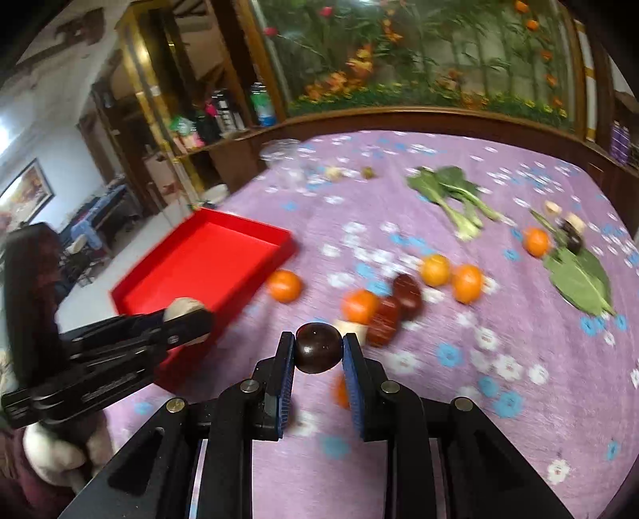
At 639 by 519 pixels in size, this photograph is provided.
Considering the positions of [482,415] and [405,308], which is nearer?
[482,415]

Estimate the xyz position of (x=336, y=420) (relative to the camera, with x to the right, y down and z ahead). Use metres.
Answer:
(0.016, 0.111, 0.165)

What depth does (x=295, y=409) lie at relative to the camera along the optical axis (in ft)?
0.584

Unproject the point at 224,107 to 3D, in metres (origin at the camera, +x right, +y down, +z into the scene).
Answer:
(-0.696, -1.279, 1.447)

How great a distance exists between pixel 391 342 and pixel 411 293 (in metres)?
0.045

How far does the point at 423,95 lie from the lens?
924mm

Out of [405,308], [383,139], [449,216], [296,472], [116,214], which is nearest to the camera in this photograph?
[296,472]

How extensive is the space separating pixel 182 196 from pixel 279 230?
235.0 centimetres

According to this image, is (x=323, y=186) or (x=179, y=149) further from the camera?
(x=179, y=149)

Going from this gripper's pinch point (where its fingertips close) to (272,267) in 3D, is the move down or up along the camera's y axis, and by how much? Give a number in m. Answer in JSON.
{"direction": "up", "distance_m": 0.046}

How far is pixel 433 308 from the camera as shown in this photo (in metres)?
0.211

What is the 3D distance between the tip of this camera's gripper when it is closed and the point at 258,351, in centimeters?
11.8

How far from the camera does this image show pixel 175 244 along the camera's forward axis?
0.389 metres

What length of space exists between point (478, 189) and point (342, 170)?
270 millimetres

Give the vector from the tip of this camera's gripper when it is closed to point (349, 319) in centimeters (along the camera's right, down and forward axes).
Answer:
(2.8, 0.3, 8.4)

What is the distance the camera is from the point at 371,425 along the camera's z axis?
64mm

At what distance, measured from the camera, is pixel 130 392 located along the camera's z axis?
8.8cm

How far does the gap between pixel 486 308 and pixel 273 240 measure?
0.898ft

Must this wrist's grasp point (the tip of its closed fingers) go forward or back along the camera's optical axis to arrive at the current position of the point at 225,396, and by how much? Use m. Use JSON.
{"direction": "back", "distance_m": 0.057}

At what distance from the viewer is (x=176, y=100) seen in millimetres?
1453

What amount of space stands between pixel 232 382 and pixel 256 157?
5.053ft

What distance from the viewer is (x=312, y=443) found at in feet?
0.507

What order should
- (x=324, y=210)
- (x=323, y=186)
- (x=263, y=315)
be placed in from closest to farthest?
(x=263, y=315) < (x=324, y=210) < (x=323, y=186)

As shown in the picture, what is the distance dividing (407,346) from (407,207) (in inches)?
8.51

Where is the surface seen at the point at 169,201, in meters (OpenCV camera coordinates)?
(-2.357, -1.199, 3.315)

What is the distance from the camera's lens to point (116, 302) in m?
0.298

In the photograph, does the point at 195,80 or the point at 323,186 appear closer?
the point at 323,186
